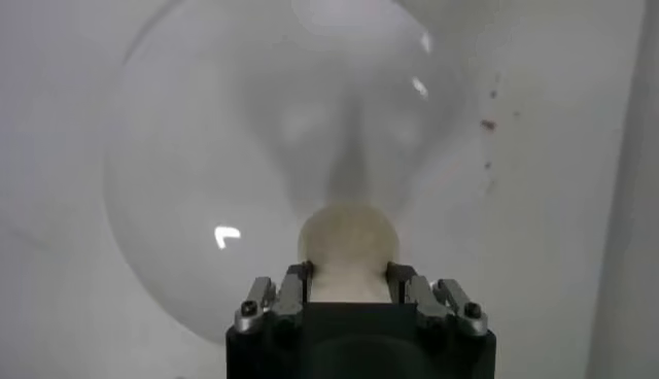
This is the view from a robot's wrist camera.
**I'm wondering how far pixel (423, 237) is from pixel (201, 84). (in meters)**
0.238 meters

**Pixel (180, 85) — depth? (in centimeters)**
27.4 centimeters

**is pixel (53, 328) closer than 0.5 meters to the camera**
yes

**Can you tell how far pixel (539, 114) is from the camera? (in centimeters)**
33.1 centimeters

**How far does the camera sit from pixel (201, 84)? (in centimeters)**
27.9 centimeters

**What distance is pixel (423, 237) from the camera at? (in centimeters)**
32.4 centimeters

